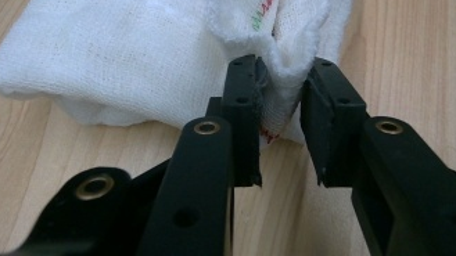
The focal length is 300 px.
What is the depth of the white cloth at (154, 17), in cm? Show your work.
True size ≈ 12.7 cm
Edge pixels: (28, 6), (341, 34)
Size in pixels = √((341 − 28)² + (34 − 6)²) = 314 px
Distance from the camera = focal length × true size ÷ size in pixels = 300 × 12.7 ÷ 314 = 12.1 cm
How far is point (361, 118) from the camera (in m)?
0.076
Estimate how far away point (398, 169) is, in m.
0.060
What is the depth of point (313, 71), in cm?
9.6
